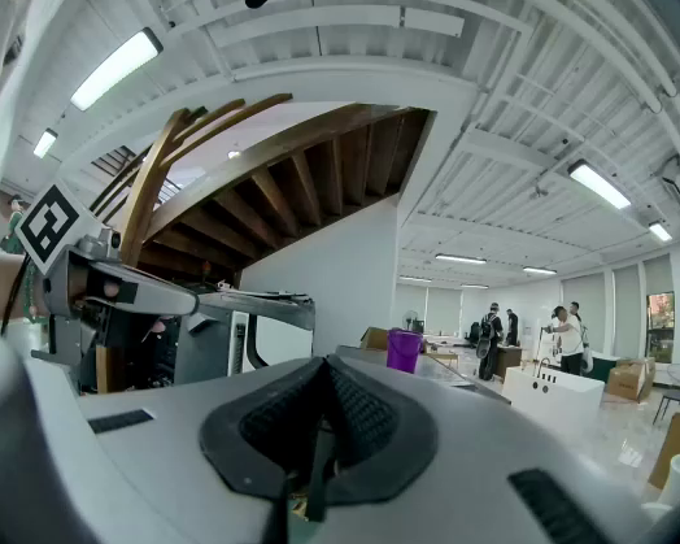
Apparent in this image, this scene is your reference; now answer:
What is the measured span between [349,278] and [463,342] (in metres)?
4.87

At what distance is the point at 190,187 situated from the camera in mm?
983

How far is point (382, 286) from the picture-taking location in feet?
7.24

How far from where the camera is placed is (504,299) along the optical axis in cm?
492.6

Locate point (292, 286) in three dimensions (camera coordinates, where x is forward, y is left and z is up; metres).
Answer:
(2.156, 0.531, -0.163)

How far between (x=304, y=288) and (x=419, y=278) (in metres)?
4.32

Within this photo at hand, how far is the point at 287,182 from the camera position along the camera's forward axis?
135.3cm

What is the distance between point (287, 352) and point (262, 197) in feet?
3.61

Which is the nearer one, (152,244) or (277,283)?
(152,244)

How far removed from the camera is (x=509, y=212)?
2307 mm

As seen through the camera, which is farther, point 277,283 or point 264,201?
point 277,283

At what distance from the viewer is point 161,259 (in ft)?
4.20

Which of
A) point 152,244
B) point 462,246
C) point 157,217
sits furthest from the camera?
point 462,246

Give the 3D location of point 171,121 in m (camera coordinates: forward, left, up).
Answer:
(0.943, 1.269, 1.127)

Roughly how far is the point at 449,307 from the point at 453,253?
186.9 cm

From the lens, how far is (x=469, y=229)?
2.91m

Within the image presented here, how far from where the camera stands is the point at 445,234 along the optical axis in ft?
11.25

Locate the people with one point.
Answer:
(559, 330)
